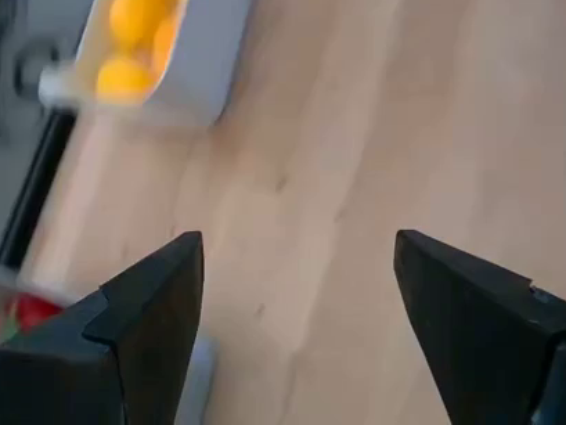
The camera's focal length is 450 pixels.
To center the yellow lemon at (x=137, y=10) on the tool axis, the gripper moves 11.6 centimetres left and 6.2 centimetres up.
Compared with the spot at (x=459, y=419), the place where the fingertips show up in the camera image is higher.
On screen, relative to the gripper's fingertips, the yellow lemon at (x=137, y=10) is higher.
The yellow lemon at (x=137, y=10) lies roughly 34.9 centimetres from the fingertips.
